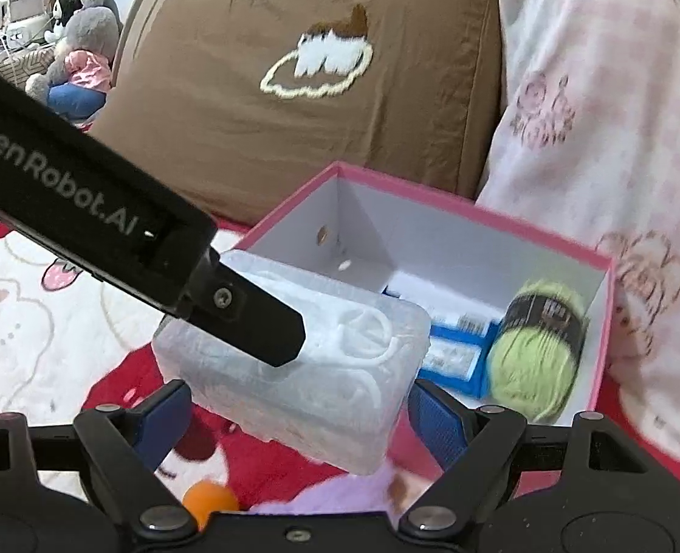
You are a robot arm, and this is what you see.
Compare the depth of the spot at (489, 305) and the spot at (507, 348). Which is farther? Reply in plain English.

Of the pair the spot at (489, 305) and the spot at (507, 348), the one farther out is the spot at (489, 305).

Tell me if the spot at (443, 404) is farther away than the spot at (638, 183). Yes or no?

No

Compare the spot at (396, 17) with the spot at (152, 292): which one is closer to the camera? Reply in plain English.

The spot at (396, 17) and the spot at (152, 292) differ in depth, and the closer of them is the spot at (152, 292).

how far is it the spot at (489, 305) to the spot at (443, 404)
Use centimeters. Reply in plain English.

A string stretched from the spot at (489, 305) to the spot at (443, 404) would measure 34.9 cm.

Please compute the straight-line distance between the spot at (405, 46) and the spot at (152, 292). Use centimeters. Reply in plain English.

The 3D distance between the spot at (405, 46) and the spot at (152, 292) comes to 41.3 cm.

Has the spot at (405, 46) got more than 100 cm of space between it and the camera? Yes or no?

No

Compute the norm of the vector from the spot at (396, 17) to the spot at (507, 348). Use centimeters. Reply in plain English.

The distance from the spot at (396, 17) to the spot at (507, 348) is 33.8 cm.

